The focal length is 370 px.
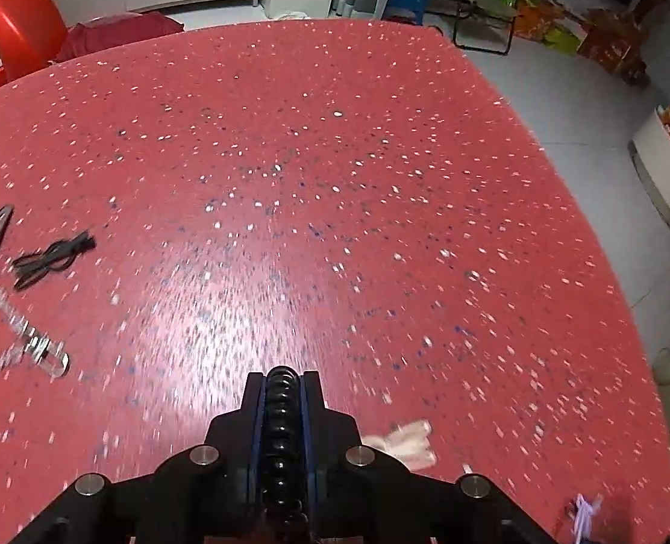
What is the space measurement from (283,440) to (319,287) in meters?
0.10

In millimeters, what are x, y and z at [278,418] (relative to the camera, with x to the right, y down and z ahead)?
(-15, 42, 101)

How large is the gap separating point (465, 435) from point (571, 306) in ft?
0.43

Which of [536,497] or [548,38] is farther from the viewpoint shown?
[548,38]

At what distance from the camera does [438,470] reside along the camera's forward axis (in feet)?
0.53

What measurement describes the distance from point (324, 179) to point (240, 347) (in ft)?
0.37

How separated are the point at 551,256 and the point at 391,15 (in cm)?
169.7

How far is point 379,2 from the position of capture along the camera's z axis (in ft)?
3.91

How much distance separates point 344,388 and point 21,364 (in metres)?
0.16

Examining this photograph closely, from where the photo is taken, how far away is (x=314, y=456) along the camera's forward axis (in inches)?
3.11

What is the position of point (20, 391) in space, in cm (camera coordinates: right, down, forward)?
(-15.1, 5.8, 12.6)

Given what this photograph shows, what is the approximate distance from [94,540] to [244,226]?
0.17 meters

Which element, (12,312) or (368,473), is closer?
(368,473)

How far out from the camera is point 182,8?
123.3 centimetres

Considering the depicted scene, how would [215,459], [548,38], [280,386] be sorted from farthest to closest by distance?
1. [548,38]
2. [280,386]
3. [215,459]

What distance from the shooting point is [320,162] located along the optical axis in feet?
0.74

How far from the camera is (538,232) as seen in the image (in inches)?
9.80

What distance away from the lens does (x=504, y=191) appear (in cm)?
25.8

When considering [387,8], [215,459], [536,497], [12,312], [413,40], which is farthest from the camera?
[387,8]

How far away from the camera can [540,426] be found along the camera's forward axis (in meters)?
0.18

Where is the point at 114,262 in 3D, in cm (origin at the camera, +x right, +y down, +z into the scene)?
(-11.2, -0.6, 16.7)

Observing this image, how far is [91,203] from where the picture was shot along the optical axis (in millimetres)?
178
